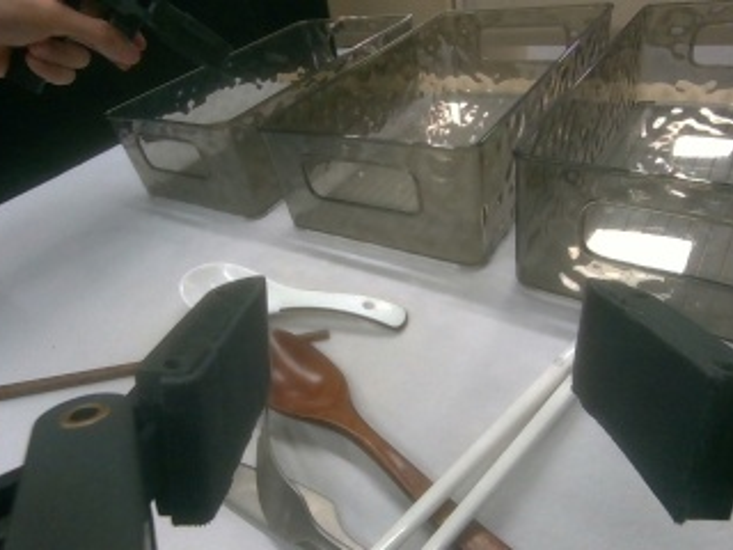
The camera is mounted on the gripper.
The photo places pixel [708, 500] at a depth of 7 cm.
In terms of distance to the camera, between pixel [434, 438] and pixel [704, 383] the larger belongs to pixel [434, 438].
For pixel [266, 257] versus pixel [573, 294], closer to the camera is pixel [573, 294].
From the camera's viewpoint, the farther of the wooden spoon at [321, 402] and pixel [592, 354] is the wooden spoon at [321, 402].
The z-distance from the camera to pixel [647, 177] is 19 cm.
